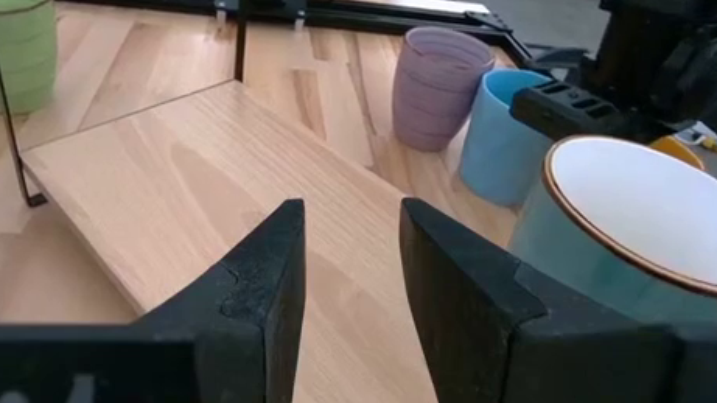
If this photo were converted to a disparity image with closer points shown lighter, which would be darker, the round blue handled mug at (636, 229) or the lilac ribbed mug at (444, 64)? Answer: the lilac ribbed mug
If you spun the picture half a turn, which of the lilac ribbed mug at (444, 64) or the round blue handled mug at (636, 229) would sit higher in the frame? Answer: the round blue handled mug
Using top-left origin pixel coordinates, which of the round blue handled mug at (636, 229) or the lilac ribbed mug at (444, 64) has the minimum vertical coordinate? Answer: the lilac ribbed mug
First claim: the lilac ribbed mug at (444, 64) is nearer the camera than the round blue handled mug at (636, 229). Second claim: the round blue handled mug at (636, 229) is nearer the camera than the lilac ribbed mug at (444, 64). Which is true, the second claim or the first claim? Answer: the second claim
Seen from the camera, to align the gripper with the lilac ribbed mug at (444, 64), should I move the gripper right or left? Answer: right
